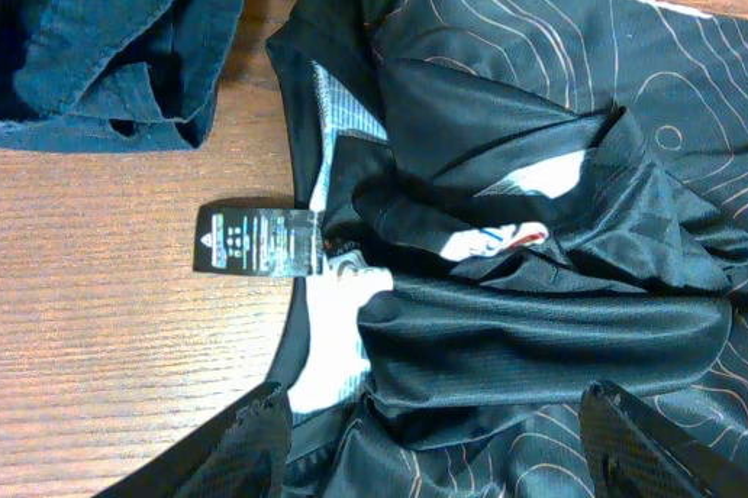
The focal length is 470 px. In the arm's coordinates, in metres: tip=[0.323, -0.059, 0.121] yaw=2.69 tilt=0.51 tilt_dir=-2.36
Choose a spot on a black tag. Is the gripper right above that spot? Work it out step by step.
Black tag: at (257, 239)
Where the gripper would land: (385, 315)
Offset right in the image ~ -0.058 m
Offset up in the image ~ 0.035 m
Image right, in the arm's axes = (cos(yaw), sin(yaw)) = (cos(2.69), sin(2.69)) = (-0.900, 0.436)
Image up, in the arm's axes = (-sin(yaw), cos(yaw)) = (-0.436, -0.900)
Move = offset right * image right + offset up * image up = -0.058 * (-0.900, 0.436) + 0.035 * (-0.436, -0.900) = (0.037, -0.057) m
Goal = tip + move = (0.323, -0.059) + (0.037, -0.057) = (0.360, -0.116) m
Length of the move = sqrt(0.037**2 + (-0.057)**2) = 0.068 m
Lined up (within 0.02 m)? 0.068 >= 0.02, so no
